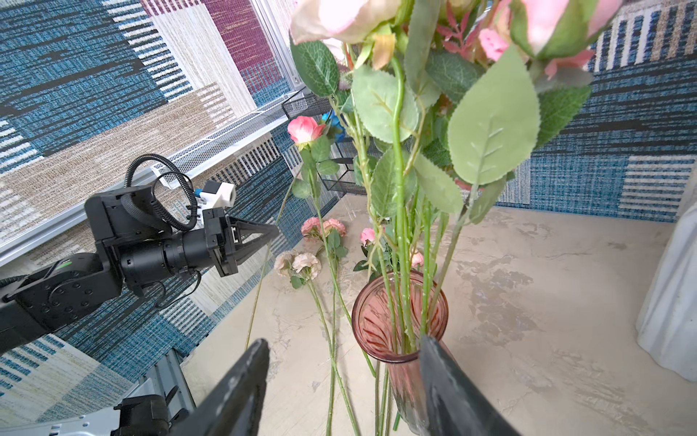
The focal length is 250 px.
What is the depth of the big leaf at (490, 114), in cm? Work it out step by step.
Physical span ≈ 4.6 cm
Edge pixels: (467, 92), (530, 153)
Span in the image = √((530 − 467)² + (153 − 92)²) = 88 px
Depth = focal length × physical span / span in the image = 250 × 4.6 / 88 = 13.1 cm
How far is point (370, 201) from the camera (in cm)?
20.5
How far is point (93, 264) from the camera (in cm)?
29.9
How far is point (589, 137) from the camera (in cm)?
44.9
